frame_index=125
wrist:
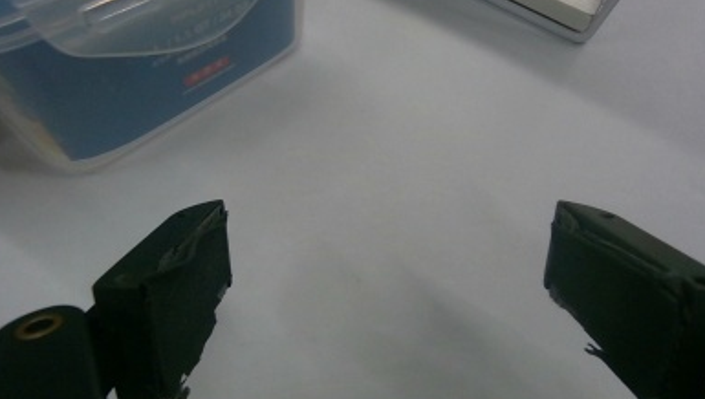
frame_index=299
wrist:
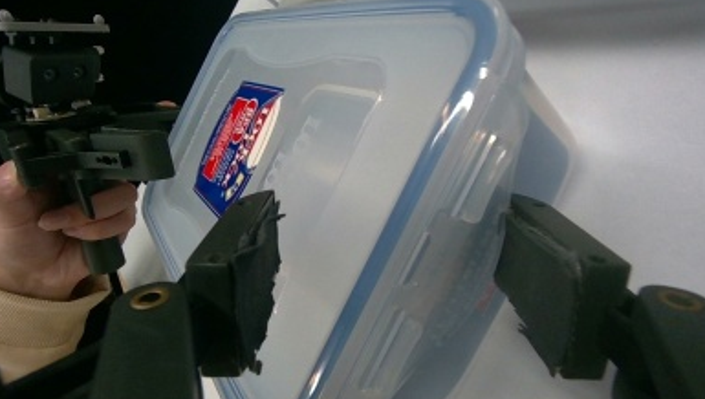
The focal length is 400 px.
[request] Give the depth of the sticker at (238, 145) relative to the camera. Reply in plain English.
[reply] 0.154 metres or so.
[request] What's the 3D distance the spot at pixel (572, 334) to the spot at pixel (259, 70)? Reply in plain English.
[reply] Close to 0.145 metres.
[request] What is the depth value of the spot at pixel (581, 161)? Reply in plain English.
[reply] It's about 0.134 metres away.
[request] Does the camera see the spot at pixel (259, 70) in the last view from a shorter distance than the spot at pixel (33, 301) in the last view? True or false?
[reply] true
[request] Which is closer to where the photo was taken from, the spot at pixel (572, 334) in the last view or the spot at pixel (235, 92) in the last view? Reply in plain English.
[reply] The spot at pixel (572, 334) in the last view is closest.
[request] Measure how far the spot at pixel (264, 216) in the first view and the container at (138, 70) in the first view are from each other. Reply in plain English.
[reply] ~0.064 metres
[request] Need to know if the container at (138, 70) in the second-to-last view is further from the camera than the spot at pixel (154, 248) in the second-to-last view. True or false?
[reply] true
